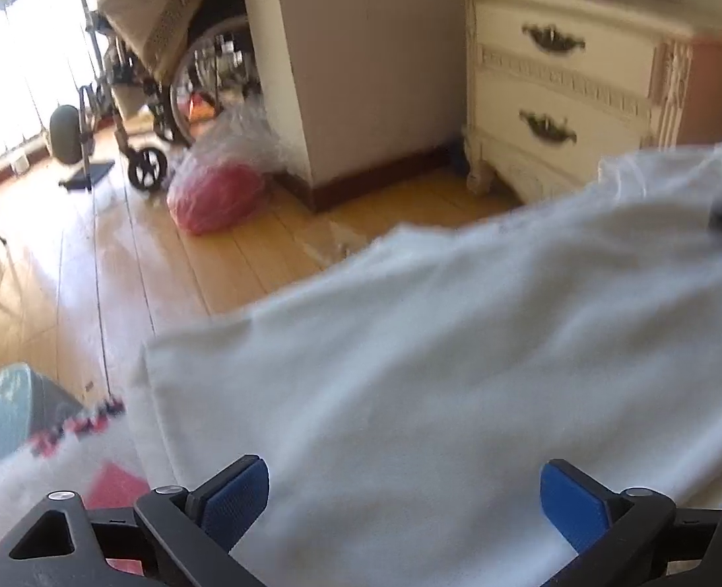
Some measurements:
Q: Find the distance between pixel (128,56) and pixel (565,207).
A: 56.6 inches
B: 32.5 inches
C: 171.3 inches
D: 98.4 inches
A: A
Q: Seen from the camera, which is farther off, pixel (350,500) or pixel (157,446)?
A: pixel (350,500)
B: pixel (157,446)
A: B
Q: What distance is pixel (565,207) from the camera at?
A: 6.9 inches
B: 19.5 inches
C: 11.6 inches
D: 32.9 inches
A: C
Q: What depth would a depth sensor at the camera report for pixel (66,152)?
A: 97.5 inches
B: 56.2 inches
A: B
Q: What's the range from the camera to pixel (422,67)?
A: 22.5 inches
B: 15.7 inches
C: 46.4 inches
D: 32.3 inches
A: C
Q: Depth of pixel (128,56) from the viewer?
A: 24.3 inches
B: 100.2 inches
C: 12.0 inches
D: 49.3 inches
A: D
Q: For the log: distance between pixel (157,446) and pixel (350,500)?
A: 16.7 inches
B: 7.6 inches
C: 3.5 inches
A: C
Q: Pixel (16,466): more than 3 inches from the lens or not?
A: Yes
B: No
A: A
